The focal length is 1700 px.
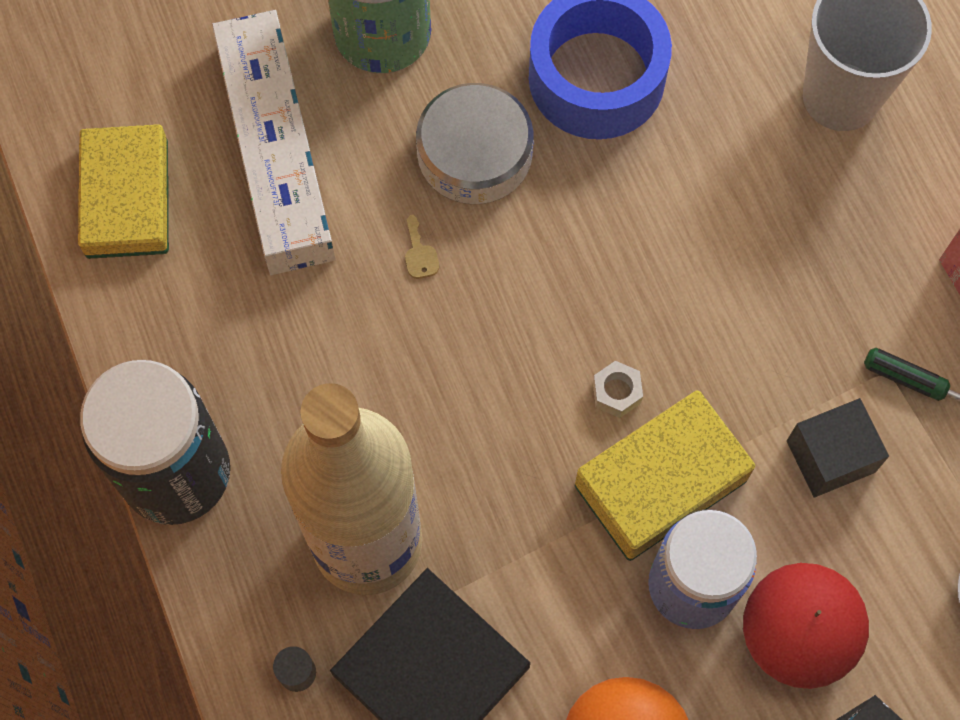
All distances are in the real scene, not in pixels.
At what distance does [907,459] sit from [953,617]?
11.3cm

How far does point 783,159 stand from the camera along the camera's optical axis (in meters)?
1.260

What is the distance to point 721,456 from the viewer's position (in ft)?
3.752

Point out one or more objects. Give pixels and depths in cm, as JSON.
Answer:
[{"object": "block", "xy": [837, 447], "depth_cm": 114.2}, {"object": "screwdriver", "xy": [909, 375], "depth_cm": 118.7}]

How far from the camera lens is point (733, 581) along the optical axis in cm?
105.5

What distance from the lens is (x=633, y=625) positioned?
3.763 feet

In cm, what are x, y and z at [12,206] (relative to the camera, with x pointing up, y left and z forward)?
(20.0, 60.8, 221.5)

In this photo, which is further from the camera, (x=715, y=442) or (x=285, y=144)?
(x=285, y=144)

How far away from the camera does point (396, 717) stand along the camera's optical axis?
1.101 m

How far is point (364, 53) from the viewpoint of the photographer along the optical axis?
1253 millimetres

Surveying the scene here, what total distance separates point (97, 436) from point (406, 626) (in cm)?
23.8

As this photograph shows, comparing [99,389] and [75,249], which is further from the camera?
[75,249]

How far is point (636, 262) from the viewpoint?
123.3 cm

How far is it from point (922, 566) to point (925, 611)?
3.1cm

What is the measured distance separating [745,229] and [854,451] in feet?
0.638

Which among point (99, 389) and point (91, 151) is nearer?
point (99, 389)

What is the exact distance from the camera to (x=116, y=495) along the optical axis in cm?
209.0

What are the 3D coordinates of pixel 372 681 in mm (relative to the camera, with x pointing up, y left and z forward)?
(-209, 70, 1108)
